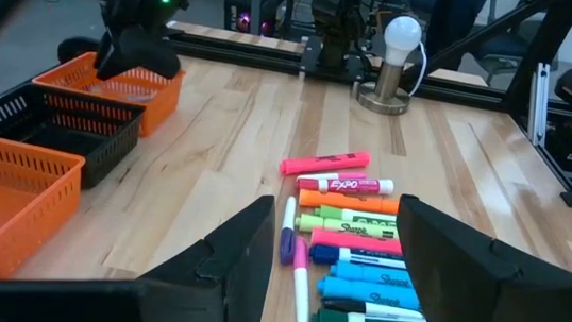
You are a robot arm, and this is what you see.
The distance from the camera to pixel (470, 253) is 0.07 meters.
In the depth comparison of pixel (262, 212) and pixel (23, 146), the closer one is pixel (262, 212).
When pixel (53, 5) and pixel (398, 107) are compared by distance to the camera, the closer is pixel (398, 107).
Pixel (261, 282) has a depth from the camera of 0.09 meters.
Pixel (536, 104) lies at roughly 0.58 meters from the camera.
